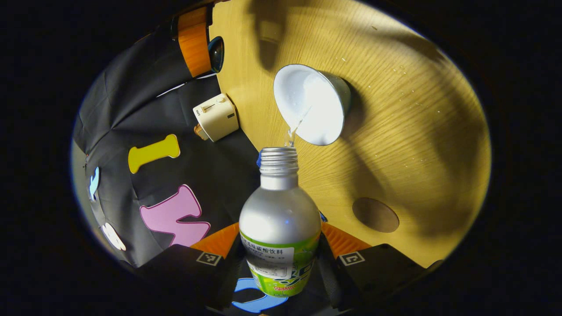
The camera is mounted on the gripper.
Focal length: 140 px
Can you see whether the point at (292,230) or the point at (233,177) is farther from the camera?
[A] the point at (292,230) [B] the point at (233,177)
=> [B] the point at (233,177)
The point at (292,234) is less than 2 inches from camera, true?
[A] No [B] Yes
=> [A] No
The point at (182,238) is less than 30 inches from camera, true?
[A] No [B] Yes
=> [B] Yes
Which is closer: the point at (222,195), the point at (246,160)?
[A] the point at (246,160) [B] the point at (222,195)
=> [B] the point at (222,195)
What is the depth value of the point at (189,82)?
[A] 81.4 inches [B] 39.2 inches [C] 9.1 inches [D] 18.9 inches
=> [D] 18.9 inches
